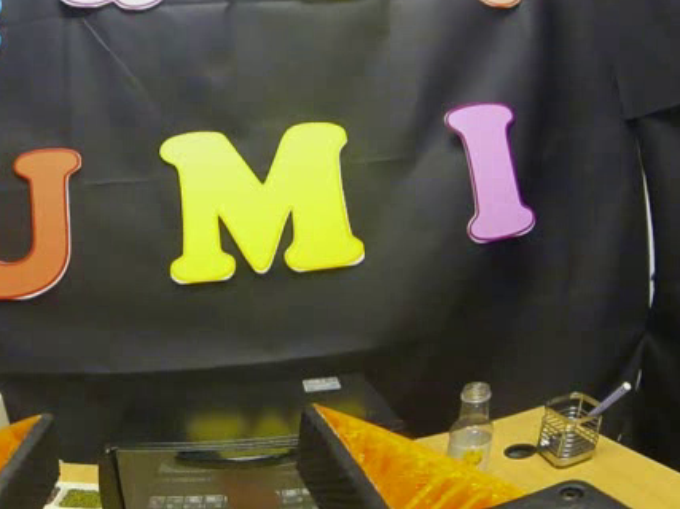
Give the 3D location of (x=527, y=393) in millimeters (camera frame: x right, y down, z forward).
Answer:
(395, 316, 949)

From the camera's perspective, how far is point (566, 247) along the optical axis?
0.97 meters

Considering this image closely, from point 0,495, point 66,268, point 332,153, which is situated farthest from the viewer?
point 332,153

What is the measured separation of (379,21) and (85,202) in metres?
0.67

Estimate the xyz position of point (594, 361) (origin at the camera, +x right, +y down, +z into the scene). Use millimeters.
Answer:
(569, 268, 986)

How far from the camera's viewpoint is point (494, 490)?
0.10 m

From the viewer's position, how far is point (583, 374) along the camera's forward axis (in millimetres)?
982

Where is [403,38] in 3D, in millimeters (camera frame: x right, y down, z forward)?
(145, -452, 891)

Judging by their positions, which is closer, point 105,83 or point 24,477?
point 24,477

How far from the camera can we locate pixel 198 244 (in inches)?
31.41

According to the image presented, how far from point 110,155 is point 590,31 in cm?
108.5

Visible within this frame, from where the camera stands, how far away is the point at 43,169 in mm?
729

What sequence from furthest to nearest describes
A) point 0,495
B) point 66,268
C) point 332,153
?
point 332,153 → point 66,268 → point 0,495

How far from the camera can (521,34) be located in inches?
36.72

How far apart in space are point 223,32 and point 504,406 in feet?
3.15

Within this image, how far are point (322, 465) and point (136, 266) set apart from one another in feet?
2.34

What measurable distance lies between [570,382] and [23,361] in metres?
1.05

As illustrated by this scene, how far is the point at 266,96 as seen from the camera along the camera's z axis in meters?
0.85

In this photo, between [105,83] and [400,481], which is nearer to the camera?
[400,481]

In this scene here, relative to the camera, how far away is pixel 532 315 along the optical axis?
95.1 centimetres

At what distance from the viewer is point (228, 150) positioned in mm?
822

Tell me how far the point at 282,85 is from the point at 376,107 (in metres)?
0.17

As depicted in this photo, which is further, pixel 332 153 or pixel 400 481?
pixel 332 153
